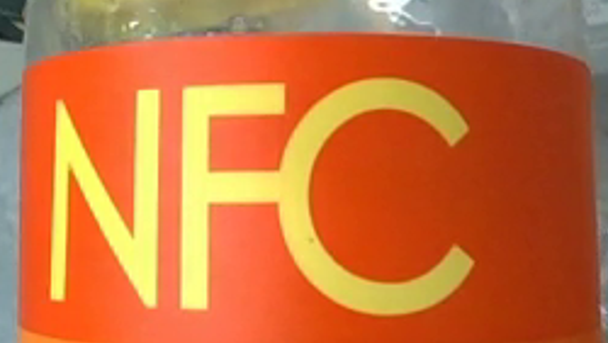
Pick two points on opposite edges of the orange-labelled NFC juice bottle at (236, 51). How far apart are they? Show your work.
Actual size ≈ 5.0 cm
Opposite edges: (30, 51), (580, 51)
Size in the image = 580 − 30 = 550 px
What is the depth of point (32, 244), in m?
0.082
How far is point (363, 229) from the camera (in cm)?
6.9
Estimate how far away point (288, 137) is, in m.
0.070
